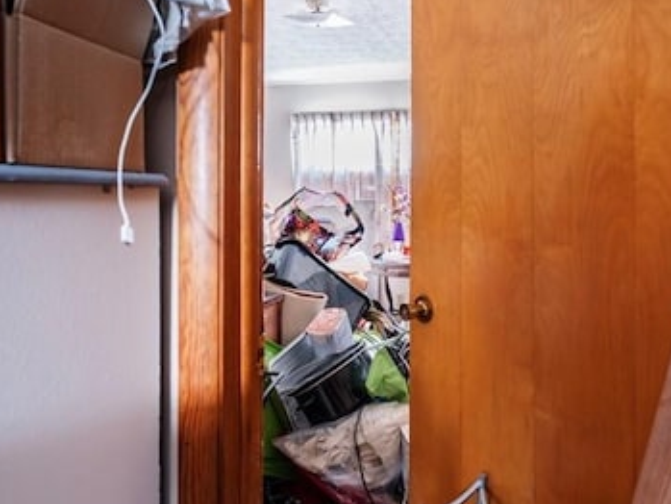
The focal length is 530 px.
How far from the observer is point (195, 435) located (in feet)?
3.07

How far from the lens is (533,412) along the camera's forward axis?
0.99m

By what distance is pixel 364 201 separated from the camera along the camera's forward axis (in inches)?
216

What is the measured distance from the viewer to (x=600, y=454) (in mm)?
861

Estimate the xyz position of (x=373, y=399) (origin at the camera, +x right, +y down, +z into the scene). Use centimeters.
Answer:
(17, 56, 211)

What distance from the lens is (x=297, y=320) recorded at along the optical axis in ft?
7.76

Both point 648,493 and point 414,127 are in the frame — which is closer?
point 648,493

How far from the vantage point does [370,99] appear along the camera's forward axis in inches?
214

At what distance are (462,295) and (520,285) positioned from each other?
18 cm

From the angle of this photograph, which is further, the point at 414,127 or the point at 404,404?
the point at 404,404

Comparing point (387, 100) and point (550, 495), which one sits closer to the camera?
point (550, 495)

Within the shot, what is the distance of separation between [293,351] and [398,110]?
3.72 metres

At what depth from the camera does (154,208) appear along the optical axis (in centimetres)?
89

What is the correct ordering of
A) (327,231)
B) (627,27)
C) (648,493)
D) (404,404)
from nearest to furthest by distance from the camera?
(648,493) < (627,27) < (404,404) < (327,231)

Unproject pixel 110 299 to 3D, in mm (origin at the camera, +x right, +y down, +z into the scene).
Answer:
(-312, 63, 825)

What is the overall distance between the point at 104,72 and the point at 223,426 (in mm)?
576

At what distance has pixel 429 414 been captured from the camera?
1300 mm

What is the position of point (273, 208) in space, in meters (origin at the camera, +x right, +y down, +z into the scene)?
(-0.57, -0.45, 5.46)

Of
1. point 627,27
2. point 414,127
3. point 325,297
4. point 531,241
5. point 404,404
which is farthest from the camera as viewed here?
point 325,297

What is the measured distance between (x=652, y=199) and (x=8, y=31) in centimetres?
88

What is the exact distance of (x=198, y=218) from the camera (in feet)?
2.95

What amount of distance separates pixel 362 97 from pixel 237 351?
488 centimetres

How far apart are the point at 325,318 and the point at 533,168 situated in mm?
1455
